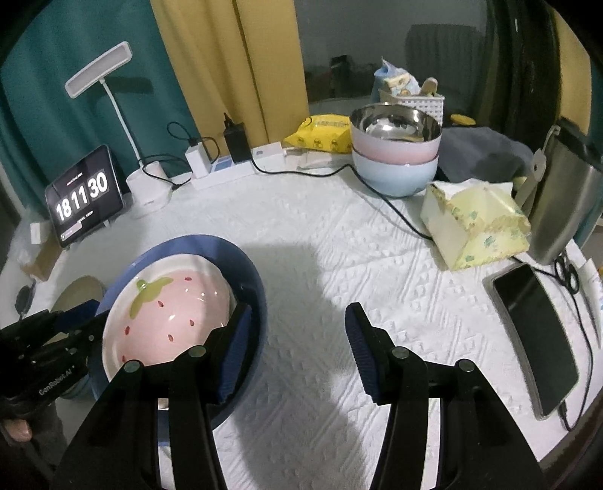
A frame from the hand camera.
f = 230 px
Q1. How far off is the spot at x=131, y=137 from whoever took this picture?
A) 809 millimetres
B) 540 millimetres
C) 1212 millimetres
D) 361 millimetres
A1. D

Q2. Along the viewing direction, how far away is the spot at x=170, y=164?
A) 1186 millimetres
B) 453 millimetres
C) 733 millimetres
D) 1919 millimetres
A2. B

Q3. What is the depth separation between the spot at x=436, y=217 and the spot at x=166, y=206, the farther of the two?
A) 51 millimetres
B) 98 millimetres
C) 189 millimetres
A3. C

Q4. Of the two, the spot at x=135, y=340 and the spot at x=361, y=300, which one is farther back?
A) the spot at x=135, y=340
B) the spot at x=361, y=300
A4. B

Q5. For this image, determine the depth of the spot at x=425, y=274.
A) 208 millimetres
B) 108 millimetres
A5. A

